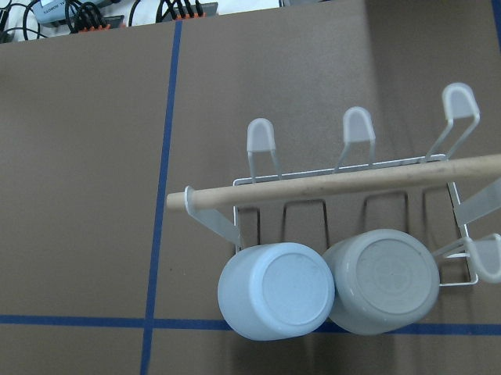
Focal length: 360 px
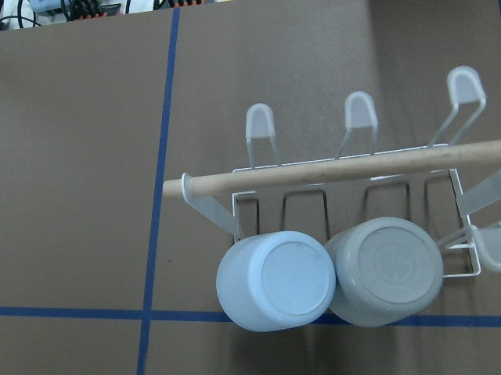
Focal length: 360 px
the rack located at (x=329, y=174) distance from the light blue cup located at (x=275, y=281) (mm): 72
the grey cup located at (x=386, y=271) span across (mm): 60
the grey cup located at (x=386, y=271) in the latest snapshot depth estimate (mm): 207
